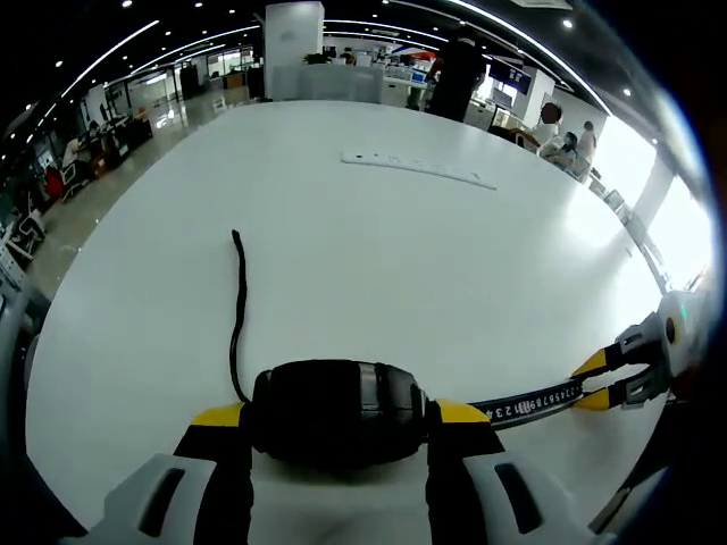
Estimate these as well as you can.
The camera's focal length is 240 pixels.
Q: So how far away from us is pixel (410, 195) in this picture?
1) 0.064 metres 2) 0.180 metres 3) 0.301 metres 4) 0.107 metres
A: 3) 0.301 metres
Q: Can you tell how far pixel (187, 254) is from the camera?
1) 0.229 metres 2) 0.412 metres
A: 1) 0.229 metres
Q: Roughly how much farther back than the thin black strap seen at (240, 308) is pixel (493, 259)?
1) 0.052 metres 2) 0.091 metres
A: 1) 0.052 metres
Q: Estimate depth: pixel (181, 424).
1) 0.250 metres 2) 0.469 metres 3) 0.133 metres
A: 3) 0.133 metres
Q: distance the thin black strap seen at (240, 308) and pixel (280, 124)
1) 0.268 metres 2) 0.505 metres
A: 2) 0.505 metres
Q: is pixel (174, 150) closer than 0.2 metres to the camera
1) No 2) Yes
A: 1) No
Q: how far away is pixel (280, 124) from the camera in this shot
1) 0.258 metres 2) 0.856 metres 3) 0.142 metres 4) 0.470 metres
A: 4) 0.470 metres
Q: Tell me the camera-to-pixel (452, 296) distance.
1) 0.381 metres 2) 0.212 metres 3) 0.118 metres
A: 2) 0.212 metres
